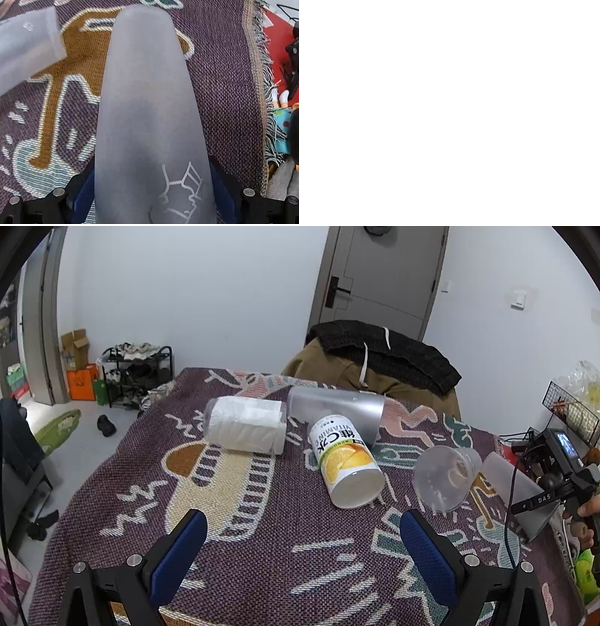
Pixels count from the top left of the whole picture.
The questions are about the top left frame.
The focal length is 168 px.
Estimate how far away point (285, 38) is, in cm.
21.1
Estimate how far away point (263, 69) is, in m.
0.180
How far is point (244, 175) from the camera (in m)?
0.142
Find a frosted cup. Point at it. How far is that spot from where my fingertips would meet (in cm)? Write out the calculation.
Where the fingertips would meet: at (154, 161), depth: about 12.9 cm
Frosted cup: at (153, 134), depth: about 8.2 cm
Forward = object depth - fingertip depth = 8.2 - 12.9 = -4.7 cm
Right of the fingertips: about -0.1 cm
Down from the fingertips: about -2.7 cm
Distance = sqrt(forward^2 + right^2 + down^2) = sqrt((-4.7)^2 + (-0.1)^2 + (-2.7)^2) = 5.4 cm
